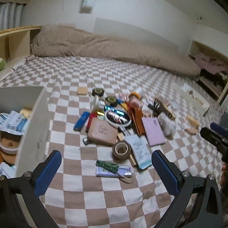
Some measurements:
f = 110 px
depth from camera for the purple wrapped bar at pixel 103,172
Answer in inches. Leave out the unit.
7.9
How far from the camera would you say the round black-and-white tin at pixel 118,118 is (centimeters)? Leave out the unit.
32.2
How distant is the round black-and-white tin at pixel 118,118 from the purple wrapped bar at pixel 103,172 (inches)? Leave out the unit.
6.6
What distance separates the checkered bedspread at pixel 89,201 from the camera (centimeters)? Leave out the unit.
15.0
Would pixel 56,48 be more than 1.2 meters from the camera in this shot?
Nope
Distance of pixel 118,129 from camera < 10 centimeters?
Nope
